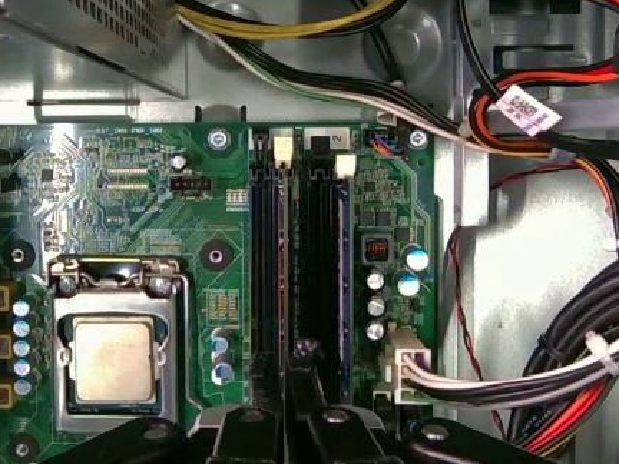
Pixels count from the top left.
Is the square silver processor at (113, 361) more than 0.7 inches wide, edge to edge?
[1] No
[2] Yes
2
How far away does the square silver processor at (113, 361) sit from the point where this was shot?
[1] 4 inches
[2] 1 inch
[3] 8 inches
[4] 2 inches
3
